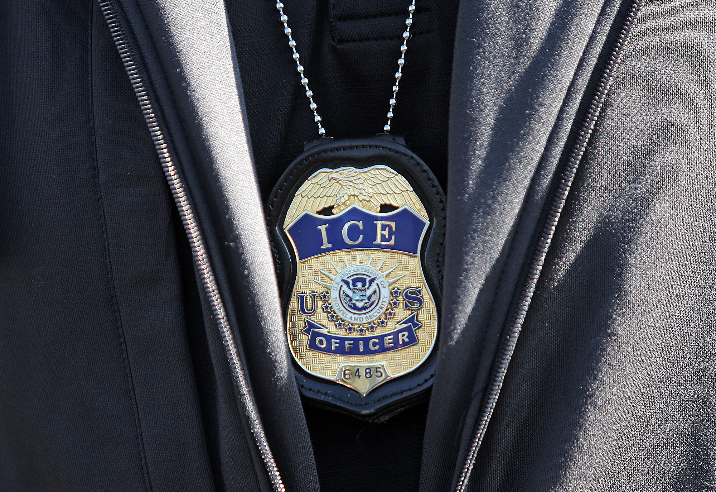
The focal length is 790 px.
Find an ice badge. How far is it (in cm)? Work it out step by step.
Position in the image: (358, 275)
Opposite edges: (351, 166), (364, 396)
Span in the image = sqrt((364 - 351)**2 + (396 - 166)**2) = 230 px
Physical span ~ 7.2 cm
Distance = focal length * physical span / span in the image = 790 * 7.2 / 230 = 24.7 cm
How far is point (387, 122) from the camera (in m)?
0.26
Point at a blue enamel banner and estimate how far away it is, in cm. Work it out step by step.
Position in the image: (357, 231)
Opposite edges: (288, 235), (426, 228)
Span in the image = sqrt((426 - 288)**2 + (235 - 228)**2) = 138 px
Physical span ~ 4.3 cm
Distance = focal length * physical span / span in the image = 790 * 4.3 / 138 = 24.6 cm
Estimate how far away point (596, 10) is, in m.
0.22
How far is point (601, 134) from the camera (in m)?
0.22
